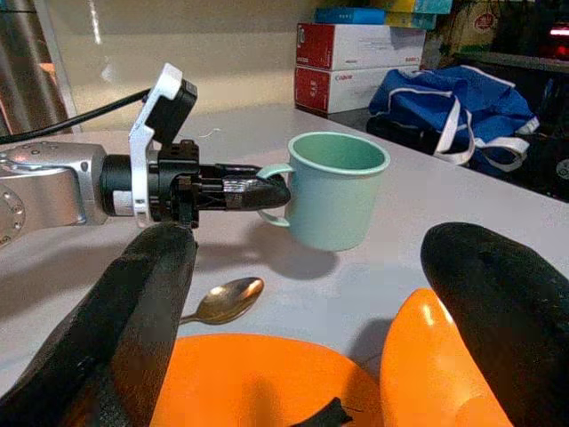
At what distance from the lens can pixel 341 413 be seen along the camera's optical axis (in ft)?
0.734

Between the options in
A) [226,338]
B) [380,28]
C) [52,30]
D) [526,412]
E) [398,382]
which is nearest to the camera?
[526,412]

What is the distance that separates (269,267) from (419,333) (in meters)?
0.162

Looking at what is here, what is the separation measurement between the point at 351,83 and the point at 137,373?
0.912m

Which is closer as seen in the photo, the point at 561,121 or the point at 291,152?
the point at 291,152

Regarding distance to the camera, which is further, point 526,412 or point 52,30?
point 52,30

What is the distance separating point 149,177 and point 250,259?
149 millimetres

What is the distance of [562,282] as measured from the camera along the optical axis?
66 millimetres

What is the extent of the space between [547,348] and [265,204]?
0.752ft

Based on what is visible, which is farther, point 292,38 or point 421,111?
point 292,38

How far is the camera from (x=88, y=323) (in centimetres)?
6.0

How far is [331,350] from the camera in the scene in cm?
25.4

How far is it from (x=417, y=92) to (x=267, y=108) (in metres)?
0.371

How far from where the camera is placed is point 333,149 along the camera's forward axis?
332mm

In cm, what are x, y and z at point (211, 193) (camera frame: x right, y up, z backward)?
(-5.4, 1.3, -26.6)

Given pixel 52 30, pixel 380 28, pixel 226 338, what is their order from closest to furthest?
1. pixel 226 338
2. pixel 52 30
3. pixel 380 28

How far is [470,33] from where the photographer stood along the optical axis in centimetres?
98.8

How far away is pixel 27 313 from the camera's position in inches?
11.58

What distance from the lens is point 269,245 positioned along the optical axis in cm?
38.7

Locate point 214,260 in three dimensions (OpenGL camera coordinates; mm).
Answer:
(-70, -50, -364)

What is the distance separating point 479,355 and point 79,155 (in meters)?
0.254

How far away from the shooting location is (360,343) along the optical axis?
0.910ft

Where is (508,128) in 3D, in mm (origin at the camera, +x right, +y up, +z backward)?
(450, 165, -716)
